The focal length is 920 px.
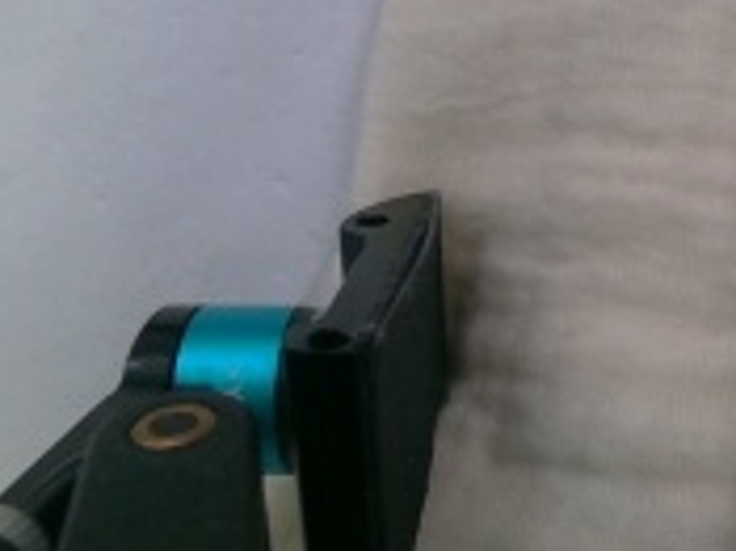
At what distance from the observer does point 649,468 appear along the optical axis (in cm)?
8.1

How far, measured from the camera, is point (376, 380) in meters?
0.069

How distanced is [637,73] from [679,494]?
41mm

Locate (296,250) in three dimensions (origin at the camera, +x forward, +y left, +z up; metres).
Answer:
(0.115, 0.008, 0.003)

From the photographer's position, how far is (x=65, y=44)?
0.408 feet

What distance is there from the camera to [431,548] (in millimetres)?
89

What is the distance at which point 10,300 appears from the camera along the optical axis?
121mm

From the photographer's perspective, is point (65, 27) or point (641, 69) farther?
point (65, 27)

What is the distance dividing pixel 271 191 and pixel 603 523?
0.058 m

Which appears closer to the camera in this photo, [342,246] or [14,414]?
[342,246]

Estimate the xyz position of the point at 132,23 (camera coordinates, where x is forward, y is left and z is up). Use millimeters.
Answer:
(123, 30, 33)

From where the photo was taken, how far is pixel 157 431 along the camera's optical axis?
2.71 inches

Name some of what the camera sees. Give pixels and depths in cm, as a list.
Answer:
- cloth (708, 98): 8.5 cm

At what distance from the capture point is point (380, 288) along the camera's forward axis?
76 millimetres

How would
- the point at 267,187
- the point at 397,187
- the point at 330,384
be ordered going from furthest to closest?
1. the point at 267,187
2. the point at 397,187
3. the point at 330,384

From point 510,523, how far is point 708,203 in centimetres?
3.6

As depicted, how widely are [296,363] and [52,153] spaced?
0.217 ft

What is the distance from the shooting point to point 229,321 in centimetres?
7.9
